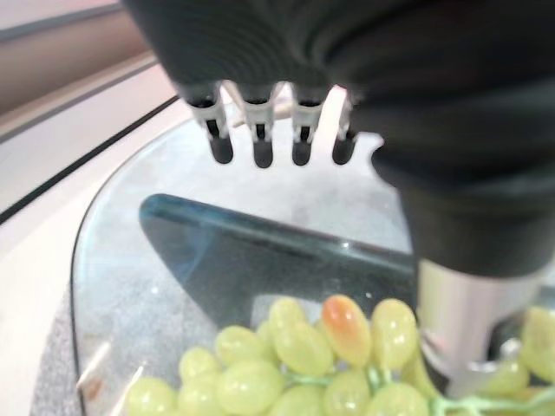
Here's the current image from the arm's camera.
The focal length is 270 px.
Tell me which of point 538,357 and point 255,230 sits nearer to the lens.
point 538,357
Using depth, how far is point 126,251 from point 538,357? Use millimetres.
328 mm
Depth-wise, point 434,331 or point 89,246: which comes first?
point 434,331
Let me know the depth of point 389,156. Use millimetres.
57 mm
Which is further into the scene, point 351,355 or point 126,251?
point 126,251
